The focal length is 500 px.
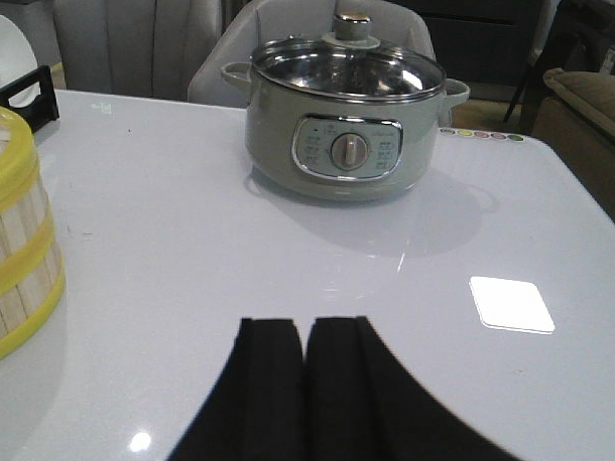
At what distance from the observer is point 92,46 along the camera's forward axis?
139.9cm

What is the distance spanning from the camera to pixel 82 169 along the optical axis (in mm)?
621

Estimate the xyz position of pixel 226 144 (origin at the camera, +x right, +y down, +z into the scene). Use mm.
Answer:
(-118, -125, 716)

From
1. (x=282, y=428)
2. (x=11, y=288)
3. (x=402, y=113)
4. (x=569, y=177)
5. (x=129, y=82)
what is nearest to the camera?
(x=282, y=428)

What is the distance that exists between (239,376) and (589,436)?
362 mm

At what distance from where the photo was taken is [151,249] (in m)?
0.502

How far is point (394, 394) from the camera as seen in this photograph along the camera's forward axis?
8.7 cm

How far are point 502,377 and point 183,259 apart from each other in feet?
0.999

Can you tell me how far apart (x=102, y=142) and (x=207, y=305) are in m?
0.364

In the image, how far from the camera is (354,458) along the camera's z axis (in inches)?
3.09

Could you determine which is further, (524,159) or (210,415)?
(524,159)

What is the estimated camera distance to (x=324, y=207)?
597 millimetres

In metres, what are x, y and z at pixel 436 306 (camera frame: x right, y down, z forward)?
(0.118, 0.070, 0.461)

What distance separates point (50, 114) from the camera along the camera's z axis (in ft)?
2.366

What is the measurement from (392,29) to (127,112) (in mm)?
501

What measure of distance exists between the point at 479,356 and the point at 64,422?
0.316 metres

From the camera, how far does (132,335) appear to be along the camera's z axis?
0.407 meters

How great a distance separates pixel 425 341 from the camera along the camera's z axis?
423mm

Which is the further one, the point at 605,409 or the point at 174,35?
the point at 174,35

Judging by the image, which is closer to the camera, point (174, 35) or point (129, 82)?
point (174, 35)

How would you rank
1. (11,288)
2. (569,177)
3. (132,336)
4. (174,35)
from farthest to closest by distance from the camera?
(174,35), (569,177), (132,336), (11,288)

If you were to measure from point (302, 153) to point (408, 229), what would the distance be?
0.150 metres

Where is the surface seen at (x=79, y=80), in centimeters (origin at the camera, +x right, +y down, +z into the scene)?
(-65.7, -43.4, 142.1)
